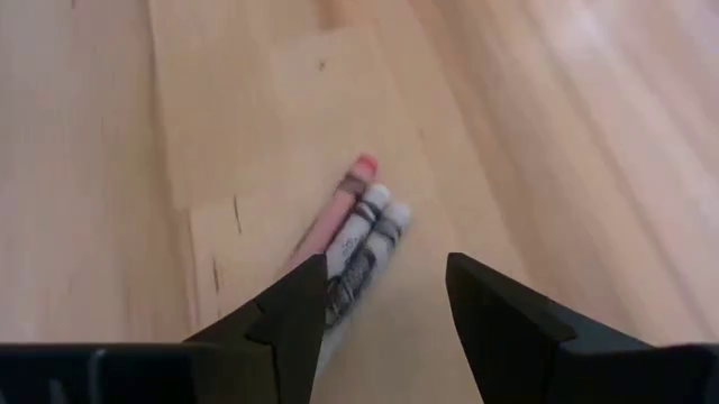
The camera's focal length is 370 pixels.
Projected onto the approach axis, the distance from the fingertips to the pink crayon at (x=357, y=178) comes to 3.2 centimetres.
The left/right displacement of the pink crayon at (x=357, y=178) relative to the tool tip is 1.0 centimetres to the left.
